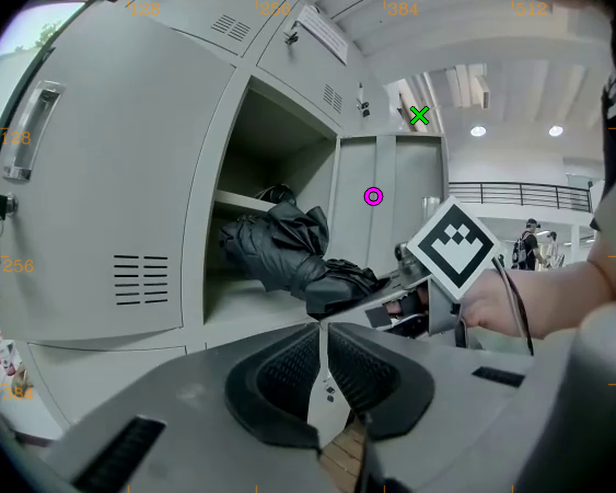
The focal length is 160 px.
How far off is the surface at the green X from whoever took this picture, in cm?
330.0 cm
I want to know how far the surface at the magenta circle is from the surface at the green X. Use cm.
552.6 cm
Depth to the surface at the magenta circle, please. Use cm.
32.9 cm
